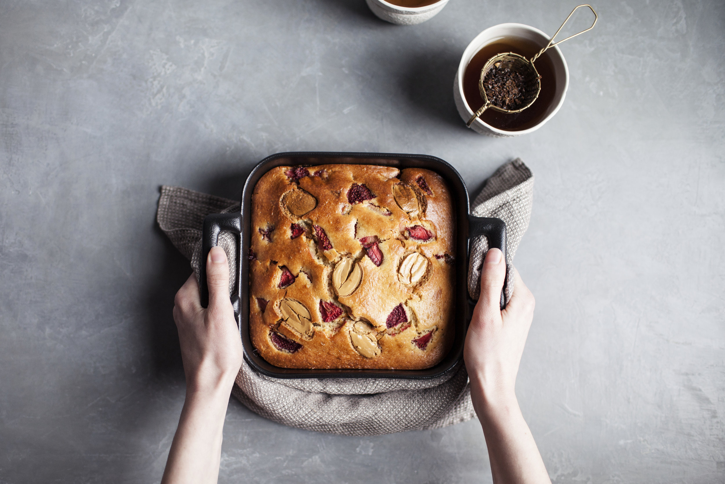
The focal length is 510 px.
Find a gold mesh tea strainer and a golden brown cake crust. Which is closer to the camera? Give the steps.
Gold mesh tea strainer: at (522, 70), depth: about 49.3 cm
Golden brown cake crust: at (351, 268), depth: about 44.6 cm
Comparison: 44.6 < 49.3
Closer: golden brown cake crust
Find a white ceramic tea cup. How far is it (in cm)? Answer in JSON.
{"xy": [499, 36], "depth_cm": 49.9}
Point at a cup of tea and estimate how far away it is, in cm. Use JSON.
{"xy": [525, 48], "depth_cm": 50.4}
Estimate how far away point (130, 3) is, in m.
0.542
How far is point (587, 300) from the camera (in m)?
0.547
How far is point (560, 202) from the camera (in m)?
0.550
